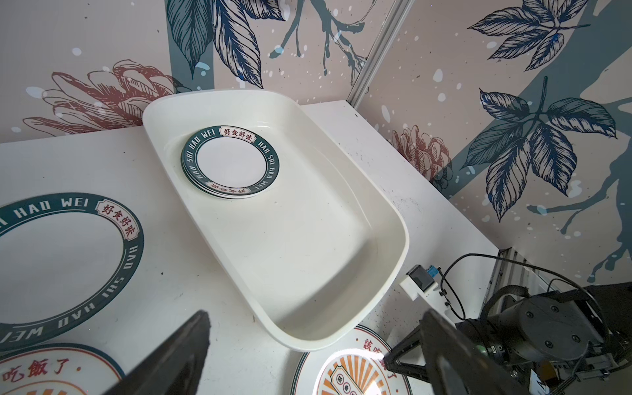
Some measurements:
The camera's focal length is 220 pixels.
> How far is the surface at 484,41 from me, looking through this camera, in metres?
approximately 0.586 m
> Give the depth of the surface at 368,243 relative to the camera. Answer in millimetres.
approximately 478 mm
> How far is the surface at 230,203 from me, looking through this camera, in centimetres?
approximately 41.5 cm
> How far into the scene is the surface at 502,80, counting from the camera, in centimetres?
approximately 58.5 cm
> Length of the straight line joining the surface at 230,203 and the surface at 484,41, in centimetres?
approximately 74.2 cm
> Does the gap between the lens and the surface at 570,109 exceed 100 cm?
no
